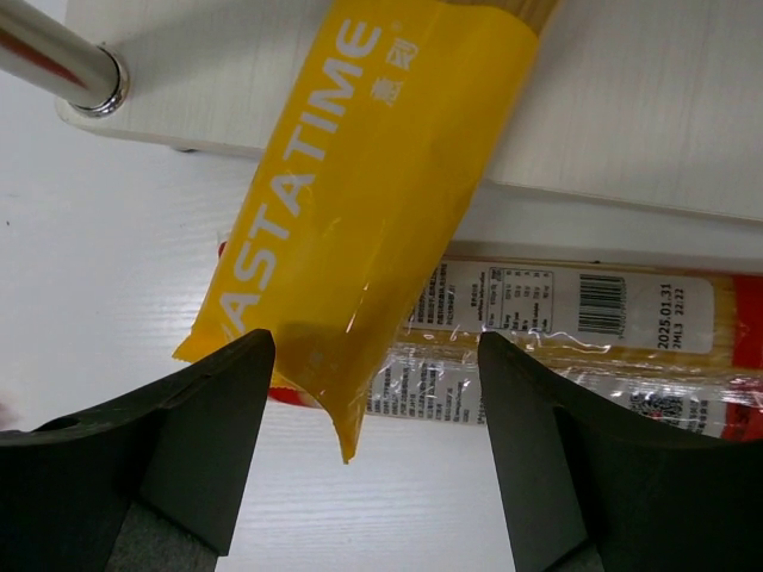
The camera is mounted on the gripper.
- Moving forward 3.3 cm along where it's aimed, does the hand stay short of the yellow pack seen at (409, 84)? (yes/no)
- Yes.
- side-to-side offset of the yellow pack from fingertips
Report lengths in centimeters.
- Right 1.1 cm.
